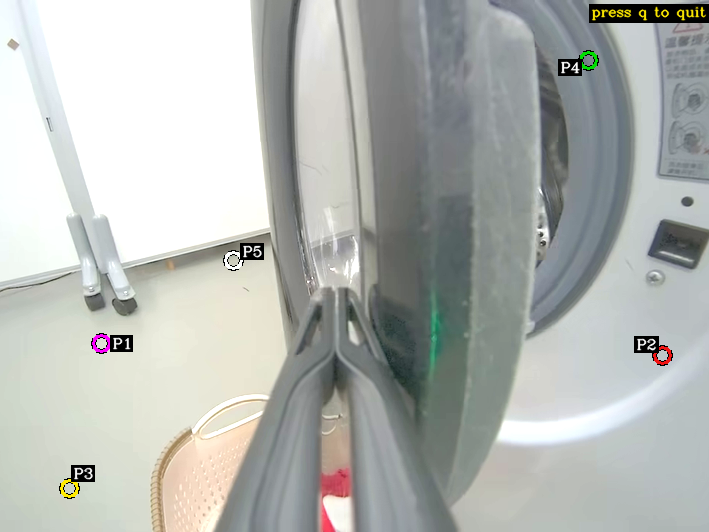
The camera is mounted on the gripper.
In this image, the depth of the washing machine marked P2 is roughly 193mm.
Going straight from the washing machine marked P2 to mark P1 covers 965mm.
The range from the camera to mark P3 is 462mm.
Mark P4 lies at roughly 193mm from the camera.
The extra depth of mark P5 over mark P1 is 425mm.
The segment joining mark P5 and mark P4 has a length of 1149mm.
